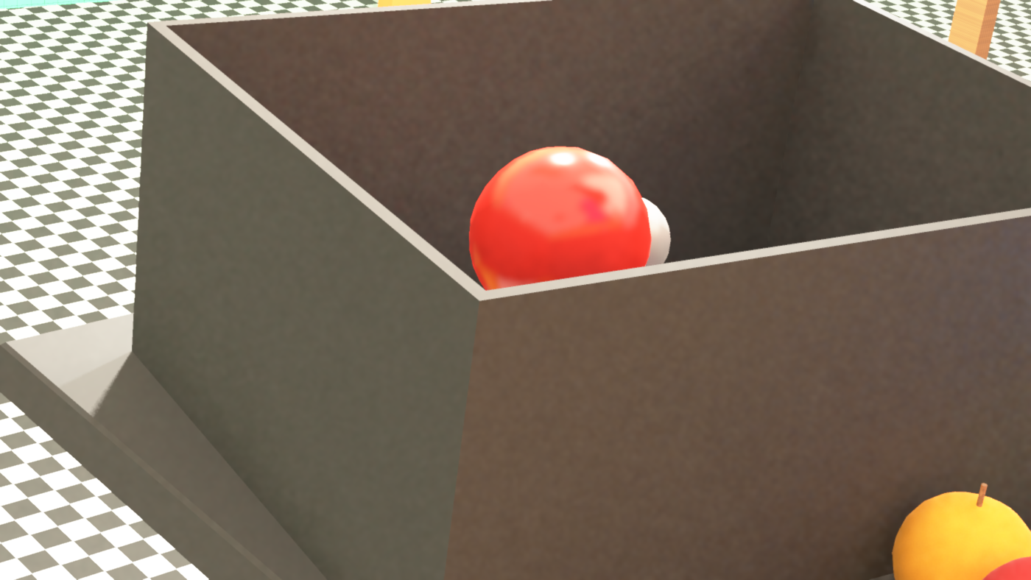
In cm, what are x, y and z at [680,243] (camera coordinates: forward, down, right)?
(115.3, -2.6, 9.4)

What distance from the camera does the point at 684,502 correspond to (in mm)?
802

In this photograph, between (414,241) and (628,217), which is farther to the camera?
(628,217)

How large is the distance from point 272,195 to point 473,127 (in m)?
0.225

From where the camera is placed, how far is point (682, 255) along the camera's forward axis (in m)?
1.158

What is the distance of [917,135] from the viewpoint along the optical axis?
107.1 centimetres

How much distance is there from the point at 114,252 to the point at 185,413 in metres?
2.082

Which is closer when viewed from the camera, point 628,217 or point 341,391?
point 341,391

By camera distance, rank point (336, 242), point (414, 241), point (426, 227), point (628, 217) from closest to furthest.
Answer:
point (414, 241) < point (336, 242) < point (628, 217) < point (426, 227)

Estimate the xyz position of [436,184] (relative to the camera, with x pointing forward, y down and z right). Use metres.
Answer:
(1.043, -0.055, -0.041)

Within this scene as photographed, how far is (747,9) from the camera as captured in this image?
1104 millimetres

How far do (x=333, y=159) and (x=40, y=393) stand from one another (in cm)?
18.2

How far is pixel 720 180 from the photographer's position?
114.8cm

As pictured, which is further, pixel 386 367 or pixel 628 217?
pixel 628 217

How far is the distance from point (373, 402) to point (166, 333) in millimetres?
207

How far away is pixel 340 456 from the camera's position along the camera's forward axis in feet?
2.659

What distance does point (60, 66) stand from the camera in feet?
11.973

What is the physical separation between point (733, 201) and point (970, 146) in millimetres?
165

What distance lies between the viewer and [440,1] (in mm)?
4284

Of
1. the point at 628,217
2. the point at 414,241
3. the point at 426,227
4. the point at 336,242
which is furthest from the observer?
the point at 426,227

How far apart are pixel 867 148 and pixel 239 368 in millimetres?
399

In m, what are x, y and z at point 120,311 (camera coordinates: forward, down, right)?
(2.808, 0.030, -0.549)

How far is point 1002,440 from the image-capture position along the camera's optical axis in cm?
89.6
